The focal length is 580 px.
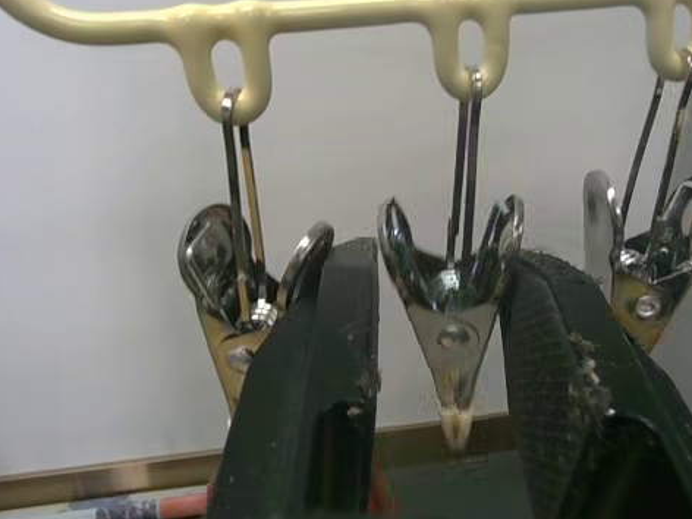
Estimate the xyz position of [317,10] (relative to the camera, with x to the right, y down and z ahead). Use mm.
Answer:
(-6, -50, 114)

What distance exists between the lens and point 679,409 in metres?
0.06

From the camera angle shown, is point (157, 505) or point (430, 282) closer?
point (430, 282)

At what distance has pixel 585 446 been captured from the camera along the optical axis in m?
0.06

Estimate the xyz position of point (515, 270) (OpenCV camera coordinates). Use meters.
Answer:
(0.027, 0.002, 0.092)

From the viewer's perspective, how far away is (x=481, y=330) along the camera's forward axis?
0.270ft

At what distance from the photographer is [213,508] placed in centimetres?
6.0

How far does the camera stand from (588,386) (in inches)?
2.56

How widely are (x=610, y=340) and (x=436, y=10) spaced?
0.07m

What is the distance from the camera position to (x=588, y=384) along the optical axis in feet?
0.21

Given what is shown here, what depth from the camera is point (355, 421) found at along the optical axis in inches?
2.46

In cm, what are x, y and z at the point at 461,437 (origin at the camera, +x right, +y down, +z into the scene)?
(2.0, 3.0, 9.9)

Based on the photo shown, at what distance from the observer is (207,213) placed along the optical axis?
12.1cm

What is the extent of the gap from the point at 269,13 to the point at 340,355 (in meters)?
0.07

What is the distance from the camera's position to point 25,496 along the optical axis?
976 millimetres

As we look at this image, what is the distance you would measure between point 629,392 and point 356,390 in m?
0.03

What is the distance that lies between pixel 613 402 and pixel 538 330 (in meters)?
0.02

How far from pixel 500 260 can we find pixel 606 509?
34 mm
